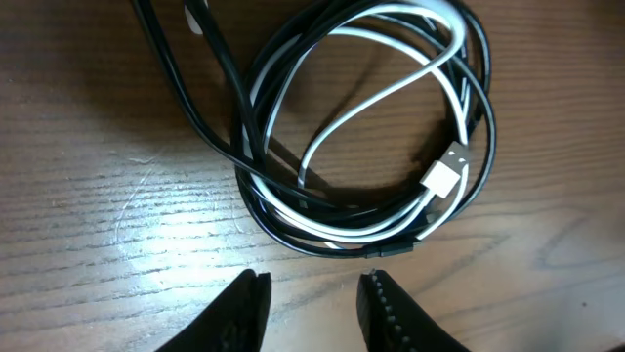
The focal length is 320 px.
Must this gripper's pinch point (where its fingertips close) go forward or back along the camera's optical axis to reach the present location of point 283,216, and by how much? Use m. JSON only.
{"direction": "forward", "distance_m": 0.049}

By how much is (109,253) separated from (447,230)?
0.589 feet

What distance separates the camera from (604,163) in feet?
0.762

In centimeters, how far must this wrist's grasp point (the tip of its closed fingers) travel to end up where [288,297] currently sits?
8.2

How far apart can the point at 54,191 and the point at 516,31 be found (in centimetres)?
21.9

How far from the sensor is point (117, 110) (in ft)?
0.368

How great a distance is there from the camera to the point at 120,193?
0.400ft

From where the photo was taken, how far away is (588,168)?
0.745 feet

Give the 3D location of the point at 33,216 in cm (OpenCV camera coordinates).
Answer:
(-10.2, 1.5, 11.4)

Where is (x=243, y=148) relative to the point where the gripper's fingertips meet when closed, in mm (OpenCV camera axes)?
(-27, -45, 32)

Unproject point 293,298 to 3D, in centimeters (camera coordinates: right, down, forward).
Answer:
(-1.2, 6.6, 17.1)

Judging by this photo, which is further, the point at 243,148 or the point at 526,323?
the point at 526,323

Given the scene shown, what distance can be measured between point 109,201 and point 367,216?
0.112 m

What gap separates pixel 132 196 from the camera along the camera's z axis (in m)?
0.124

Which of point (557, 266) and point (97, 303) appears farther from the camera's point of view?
point (557, 266)

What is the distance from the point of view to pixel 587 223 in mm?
253

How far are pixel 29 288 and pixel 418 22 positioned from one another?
192 millimetres

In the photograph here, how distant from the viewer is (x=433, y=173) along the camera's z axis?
154mm

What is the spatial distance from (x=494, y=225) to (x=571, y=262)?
0.118 metres

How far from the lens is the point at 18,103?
10.2 cm

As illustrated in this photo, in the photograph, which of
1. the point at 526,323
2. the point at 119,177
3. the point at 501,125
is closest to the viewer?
the point at 119,177

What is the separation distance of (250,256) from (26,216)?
3.40 inches

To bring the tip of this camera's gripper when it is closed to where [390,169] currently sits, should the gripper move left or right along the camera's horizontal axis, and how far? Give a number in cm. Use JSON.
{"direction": "right", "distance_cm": 4.0}

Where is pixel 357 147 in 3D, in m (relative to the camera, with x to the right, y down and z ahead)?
(0.021, -0.014, 0.153)

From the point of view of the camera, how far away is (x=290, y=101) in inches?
5.24

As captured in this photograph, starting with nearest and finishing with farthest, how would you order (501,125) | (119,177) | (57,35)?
(57,35), (119,177), (501,125)

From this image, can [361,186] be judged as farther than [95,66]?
Yes
